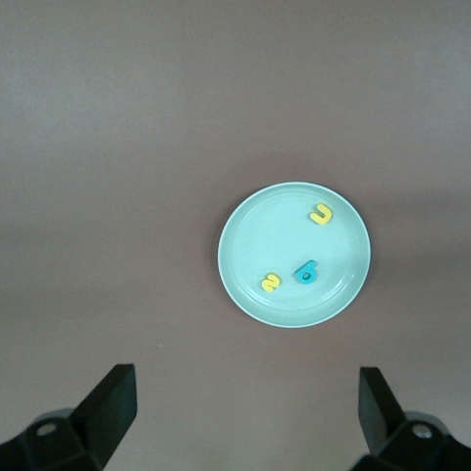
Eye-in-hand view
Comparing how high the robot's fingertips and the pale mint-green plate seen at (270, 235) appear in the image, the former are lower.
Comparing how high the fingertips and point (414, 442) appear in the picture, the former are higher.
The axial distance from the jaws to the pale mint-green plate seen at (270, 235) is 13.6in.
